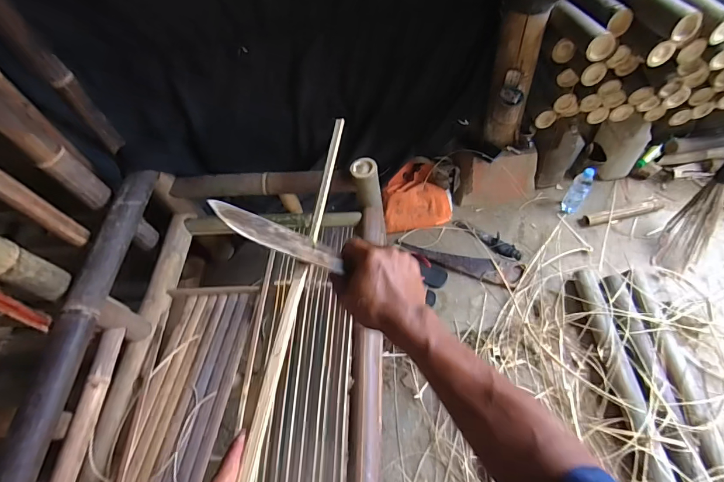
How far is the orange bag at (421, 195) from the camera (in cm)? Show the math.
Endpoints: (417, 158), (417, 229)
Actual span ≈ 27.9 cm
Span in pixels = 229 - 158 = 71 px
Focal length ≈ 390 px
Distance from the camera = focal length · actual span / span in pixels = 390 · 27.9 / 71 = 153.3 cm
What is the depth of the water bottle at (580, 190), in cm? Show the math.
Endpoints: (592, 166), (565, 214)
Actual span ≈ 20.1 cm
Span in pixels = √((592 - 565)² + (214 - 166)²) = 55 px
Distance from the camera = focal length · actual span / span in pixels = 390 · 20.1 / 55 = 142.5 cm
